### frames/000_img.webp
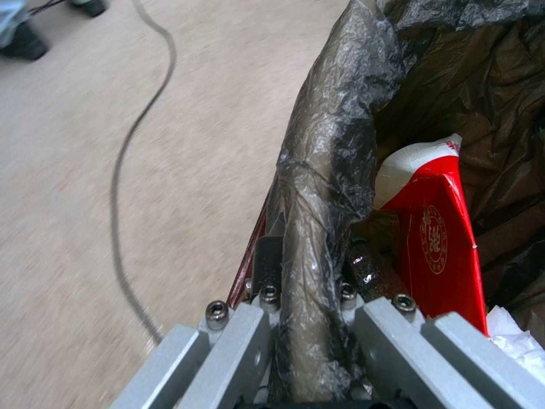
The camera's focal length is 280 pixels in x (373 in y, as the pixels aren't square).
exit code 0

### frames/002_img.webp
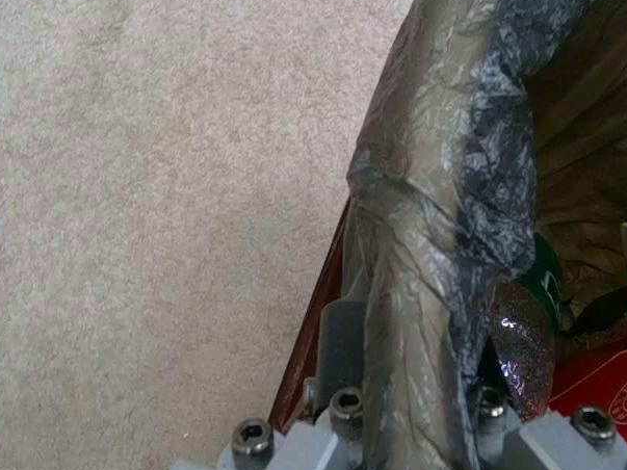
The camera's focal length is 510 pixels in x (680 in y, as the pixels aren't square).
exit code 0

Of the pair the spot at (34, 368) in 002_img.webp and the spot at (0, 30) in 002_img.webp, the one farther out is the spot at (0, 30) in 002_img.webp.
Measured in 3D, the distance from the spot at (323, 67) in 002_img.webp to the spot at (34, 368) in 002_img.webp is 11.2 inches.
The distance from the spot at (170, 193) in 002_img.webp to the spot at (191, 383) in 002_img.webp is 4.4 inches.
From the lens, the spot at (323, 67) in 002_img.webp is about 17.7 inches away.
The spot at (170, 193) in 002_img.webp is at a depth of 15.9 inches.
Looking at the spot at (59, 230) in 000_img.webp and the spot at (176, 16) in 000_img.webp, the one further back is the spot at (176, 16) in 000_img.webp.
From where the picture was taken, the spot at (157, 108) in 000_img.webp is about 26.1 inches away.
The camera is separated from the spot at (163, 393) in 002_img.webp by 14.4 inches.
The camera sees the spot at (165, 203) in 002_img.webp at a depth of 15.8 inches.
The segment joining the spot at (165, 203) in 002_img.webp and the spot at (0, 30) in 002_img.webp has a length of 7.0 inches.
